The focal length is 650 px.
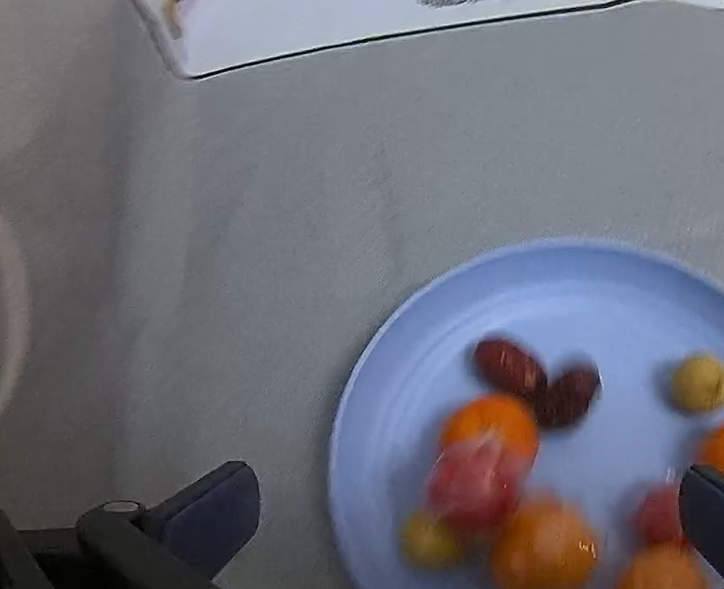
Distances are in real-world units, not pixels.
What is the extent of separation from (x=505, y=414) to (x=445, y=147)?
17.6cm

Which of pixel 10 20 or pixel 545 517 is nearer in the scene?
pixel 545 517

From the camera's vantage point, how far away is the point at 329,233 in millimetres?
333

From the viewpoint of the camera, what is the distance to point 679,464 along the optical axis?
0.230 metres

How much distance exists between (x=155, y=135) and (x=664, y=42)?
13.24 inches

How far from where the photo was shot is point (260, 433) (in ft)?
0.906

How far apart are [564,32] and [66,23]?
0.310 meters

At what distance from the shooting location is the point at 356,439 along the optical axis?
0.811ft

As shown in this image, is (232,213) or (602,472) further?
(232,213)

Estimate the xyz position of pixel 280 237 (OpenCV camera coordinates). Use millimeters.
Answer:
(-43, -30, 338)

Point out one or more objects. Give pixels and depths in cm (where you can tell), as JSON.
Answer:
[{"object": "light blue plate", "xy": [406, 341], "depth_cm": 26.6}, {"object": "white cable", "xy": [16, 312]}]

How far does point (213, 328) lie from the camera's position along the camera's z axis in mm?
311

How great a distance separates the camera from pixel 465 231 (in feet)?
1.051

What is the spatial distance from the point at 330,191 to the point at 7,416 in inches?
8.26

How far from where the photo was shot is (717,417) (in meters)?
0.235

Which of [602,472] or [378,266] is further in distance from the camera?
[378,266]

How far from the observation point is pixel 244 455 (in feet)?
0.891

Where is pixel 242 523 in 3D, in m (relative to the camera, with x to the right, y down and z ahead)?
(-0.028, 0.050, 0.135)
